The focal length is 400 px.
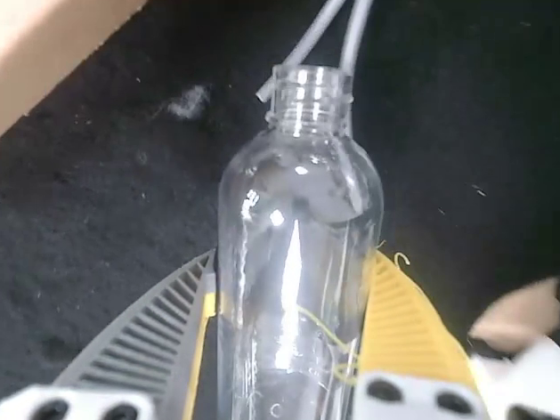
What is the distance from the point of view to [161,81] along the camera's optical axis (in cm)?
13.2

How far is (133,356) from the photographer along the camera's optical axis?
0.283 feet

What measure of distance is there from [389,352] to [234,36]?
0.330 feet

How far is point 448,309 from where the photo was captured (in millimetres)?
170

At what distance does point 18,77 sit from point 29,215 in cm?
7.8

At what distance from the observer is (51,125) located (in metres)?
0.138

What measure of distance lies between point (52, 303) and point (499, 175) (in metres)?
0.183

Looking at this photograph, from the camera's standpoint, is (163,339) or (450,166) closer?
(163,339)

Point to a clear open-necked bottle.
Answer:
(299, 201)

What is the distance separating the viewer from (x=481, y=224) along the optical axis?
0.153m

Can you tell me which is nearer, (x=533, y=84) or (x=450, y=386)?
(x=450, y=386)

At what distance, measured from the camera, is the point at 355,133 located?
13.8 cm

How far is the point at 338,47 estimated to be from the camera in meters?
0.127

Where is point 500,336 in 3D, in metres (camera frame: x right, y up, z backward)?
(0.094, -0.054, -0.176)

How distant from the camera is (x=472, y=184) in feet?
0.479

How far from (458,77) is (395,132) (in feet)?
0.082

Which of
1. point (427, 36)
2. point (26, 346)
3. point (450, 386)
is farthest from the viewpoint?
point (26, 346)

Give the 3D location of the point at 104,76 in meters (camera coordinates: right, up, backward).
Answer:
(-0.057, 0.044, -0.131)
